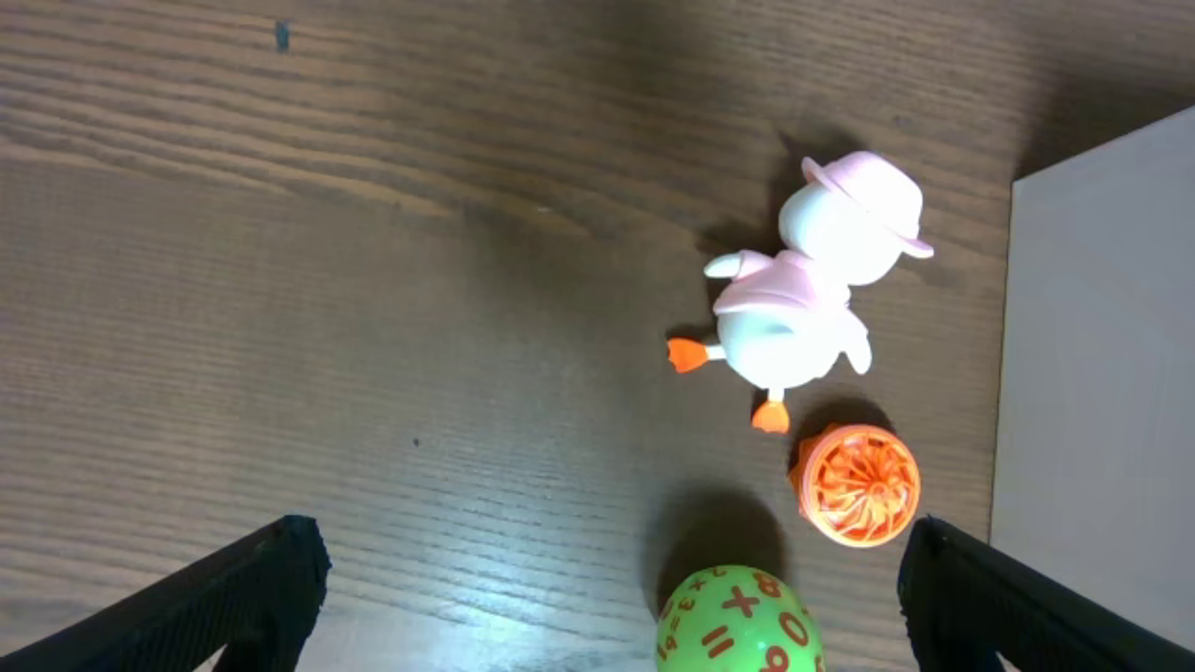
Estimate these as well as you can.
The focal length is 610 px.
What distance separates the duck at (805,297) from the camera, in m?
0.238 m.
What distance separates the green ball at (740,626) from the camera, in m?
0.218 m.
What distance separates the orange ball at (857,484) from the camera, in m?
0.256 m.
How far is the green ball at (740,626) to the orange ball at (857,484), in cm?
8.1 cm.
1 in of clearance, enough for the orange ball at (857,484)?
Nope.
